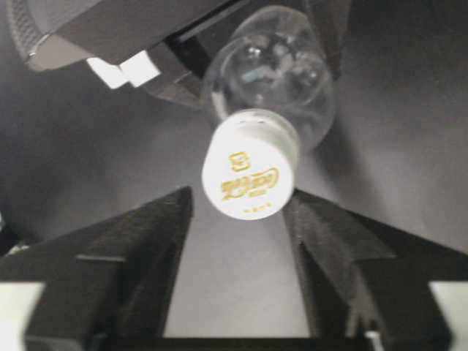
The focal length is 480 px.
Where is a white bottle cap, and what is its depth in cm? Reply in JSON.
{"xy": [250, 176], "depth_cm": 15.4}
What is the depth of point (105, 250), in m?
0.094
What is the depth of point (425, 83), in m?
0.320
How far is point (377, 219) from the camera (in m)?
0.373
